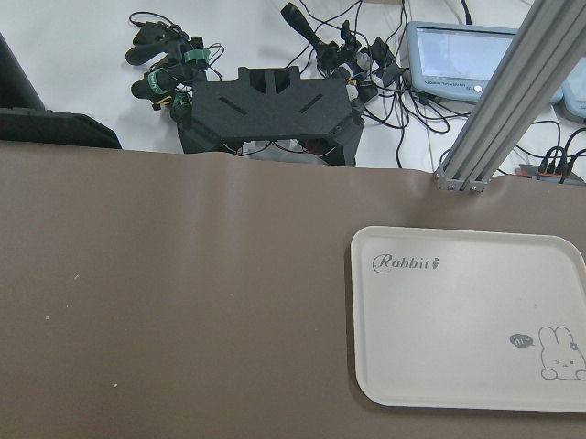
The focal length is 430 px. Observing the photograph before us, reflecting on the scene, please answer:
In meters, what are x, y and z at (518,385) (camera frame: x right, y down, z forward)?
(0.254, 0.185, 0.479)

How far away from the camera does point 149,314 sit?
1.637ft

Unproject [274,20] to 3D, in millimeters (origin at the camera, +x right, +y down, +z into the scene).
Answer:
(-43, -452, 954)

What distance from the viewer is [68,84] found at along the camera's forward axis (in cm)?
82.2

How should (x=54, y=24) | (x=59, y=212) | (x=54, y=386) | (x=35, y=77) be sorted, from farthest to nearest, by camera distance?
(x=54, y=24)
(x=35, y=77)
(x=59, y=212)
(x=54, y=386)

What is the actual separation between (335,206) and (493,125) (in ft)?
0.717

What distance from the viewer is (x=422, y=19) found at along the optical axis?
0.989 m

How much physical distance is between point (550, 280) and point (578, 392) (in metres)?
0.138

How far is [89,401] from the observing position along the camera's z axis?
447mm

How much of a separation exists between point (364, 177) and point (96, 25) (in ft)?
2.312

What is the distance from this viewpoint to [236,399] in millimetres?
457

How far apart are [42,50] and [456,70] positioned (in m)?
0.845

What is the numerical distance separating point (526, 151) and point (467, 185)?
292 millimetres

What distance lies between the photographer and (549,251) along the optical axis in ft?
1.869

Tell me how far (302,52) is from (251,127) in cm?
36.8

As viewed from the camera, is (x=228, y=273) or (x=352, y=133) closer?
(x=228, y=273)

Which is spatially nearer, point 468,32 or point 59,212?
point 59,212

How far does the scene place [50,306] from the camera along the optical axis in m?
0.497

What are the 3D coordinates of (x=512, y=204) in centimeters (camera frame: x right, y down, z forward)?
(31.0, -2.5, 60.4)

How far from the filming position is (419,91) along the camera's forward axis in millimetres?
846

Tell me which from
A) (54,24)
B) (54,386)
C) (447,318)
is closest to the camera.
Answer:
(54,386)

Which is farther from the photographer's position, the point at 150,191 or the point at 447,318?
the point at 150,191

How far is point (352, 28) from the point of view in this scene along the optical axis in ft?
3.147
